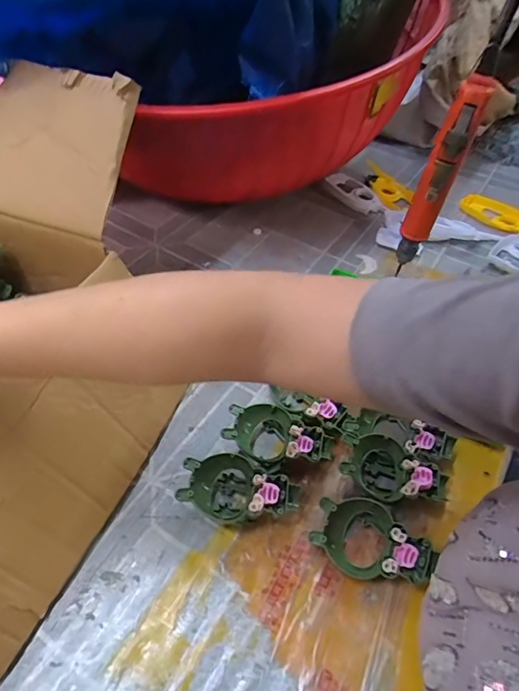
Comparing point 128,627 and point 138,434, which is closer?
point 128,627

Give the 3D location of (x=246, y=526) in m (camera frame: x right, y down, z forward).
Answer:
(-0.011, 0.160, 0.388)

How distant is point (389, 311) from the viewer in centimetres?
21.1

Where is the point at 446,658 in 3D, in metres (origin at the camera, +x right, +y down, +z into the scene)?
(0.102, 0.170, 0.238)

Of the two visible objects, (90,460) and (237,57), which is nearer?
(90,460)

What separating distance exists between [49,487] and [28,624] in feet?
0.32

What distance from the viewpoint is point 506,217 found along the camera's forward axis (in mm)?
728

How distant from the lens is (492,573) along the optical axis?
22.2 cm

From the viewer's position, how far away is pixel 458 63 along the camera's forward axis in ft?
2.65

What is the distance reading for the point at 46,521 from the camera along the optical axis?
33.4cm

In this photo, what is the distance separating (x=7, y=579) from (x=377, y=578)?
0.28m

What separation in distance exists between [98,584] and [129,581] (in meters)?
0.03

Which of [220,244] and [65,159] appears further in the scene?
[220,244]

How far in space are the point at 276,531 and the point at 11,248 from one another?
1.294 feet

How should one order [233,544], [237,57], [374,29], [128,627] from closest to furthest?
[128,627]
[233,544]
[237,57]
[374,29]

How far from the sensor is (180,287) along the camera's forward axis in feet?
0.79

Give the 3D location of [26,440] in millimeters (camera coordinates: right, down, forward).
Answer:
(-177, 72, 333)

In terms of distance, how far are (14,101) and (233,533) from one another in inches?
18.47

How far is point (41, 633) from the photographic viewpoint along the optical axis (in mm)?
328

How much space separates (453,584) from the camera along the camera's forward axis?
243mm

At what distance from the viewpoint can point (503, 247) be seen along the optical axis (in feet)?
2.23

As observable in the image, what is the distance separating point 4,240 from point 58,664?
1.281 feet

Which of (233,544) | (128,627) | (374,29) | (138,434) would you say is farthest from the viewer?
(374,29)
